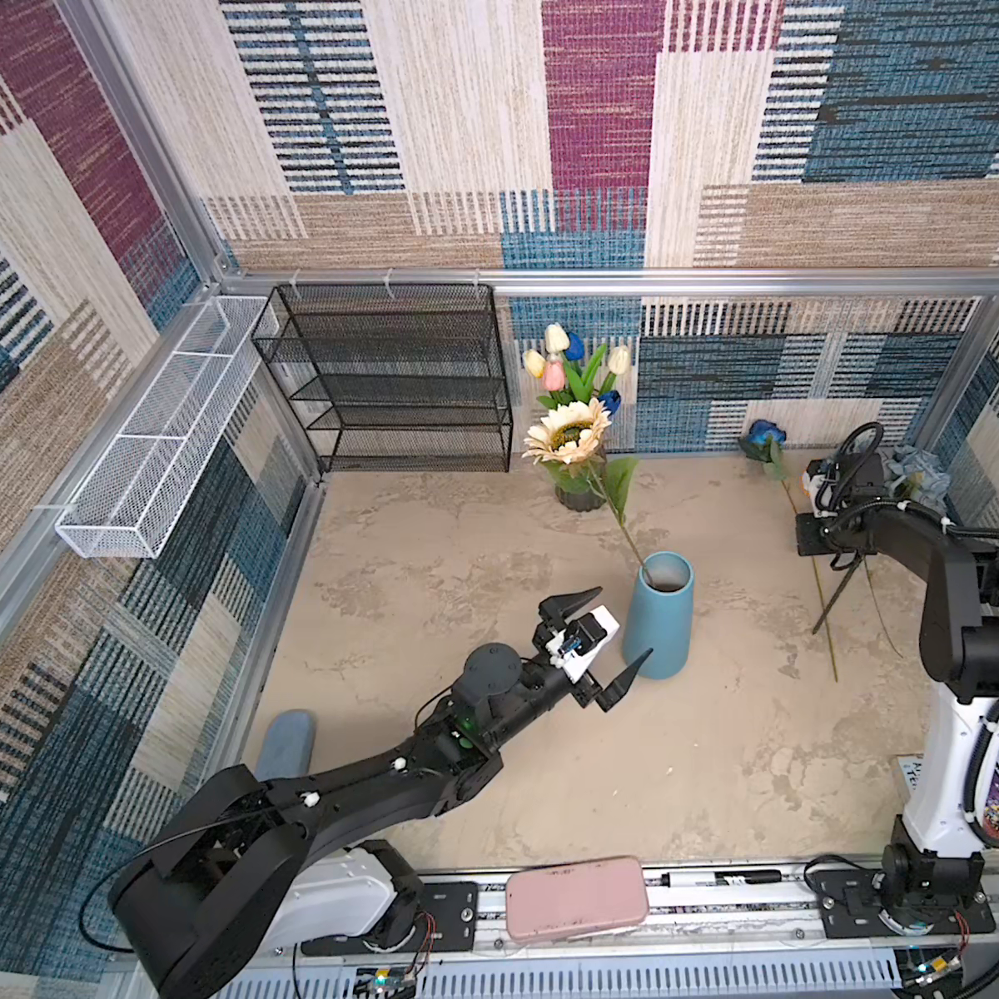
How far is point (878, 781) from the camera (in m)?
0.851
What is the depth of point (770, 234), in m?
0.946
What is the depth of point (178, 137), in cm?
81.5
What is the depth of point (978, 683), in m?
0.586
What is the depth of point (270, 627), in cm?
104.2
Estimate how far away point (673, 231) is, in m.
0.936
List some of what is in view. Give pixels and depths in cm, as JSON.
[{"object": "white wire mesh basket", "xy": [182, 414], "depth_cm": 101.8}, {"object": "pink pencil case", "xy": [545, 902], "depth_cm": 73.7}, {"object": "black wire shelf rack", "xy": [377, 377], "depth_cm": 113.0}]
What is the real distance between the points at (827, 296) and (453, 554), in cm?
76.3
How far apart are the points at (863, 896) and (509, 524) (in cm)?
75.2
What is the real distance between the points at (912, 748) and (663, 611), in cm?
41.5
